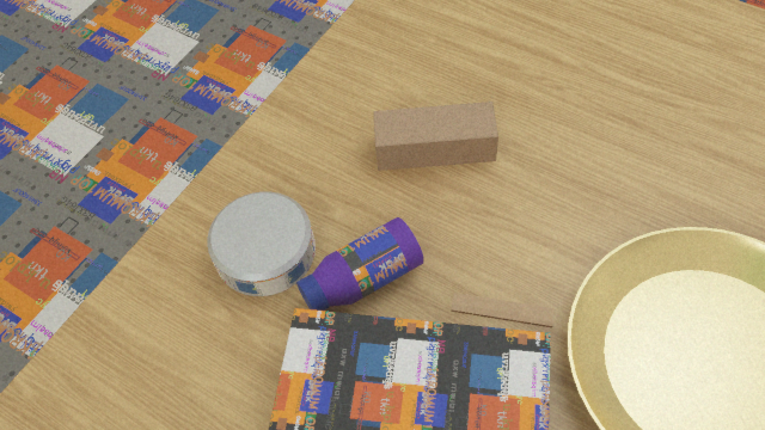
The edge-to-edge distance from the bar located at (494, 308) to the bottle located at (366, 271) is 34 mm.
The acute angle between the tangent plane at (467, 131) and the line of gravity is 89 deg.
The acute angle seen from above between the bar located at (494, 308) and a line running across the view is 12 deg.
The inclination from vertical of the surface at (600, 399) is 58 deg.
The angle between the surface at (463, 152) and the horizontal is 90 deg.
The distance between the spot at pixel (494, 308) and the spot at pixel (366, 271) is 106 mm.
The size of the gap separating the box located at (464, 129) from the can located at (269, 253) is 82 mm.
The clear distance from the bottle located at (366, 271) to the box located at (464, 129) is 69 mm.
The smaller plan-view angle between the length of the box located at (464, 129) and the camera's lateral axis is 3 deg.
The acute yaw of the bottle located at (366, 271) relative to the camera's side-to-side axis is 31 deg.
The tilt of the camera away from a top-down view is 33 deg.
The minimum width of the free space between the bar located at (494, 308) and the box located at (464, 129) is 128 mm.
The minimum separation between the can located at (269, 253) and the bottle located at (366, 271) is 10 mm.
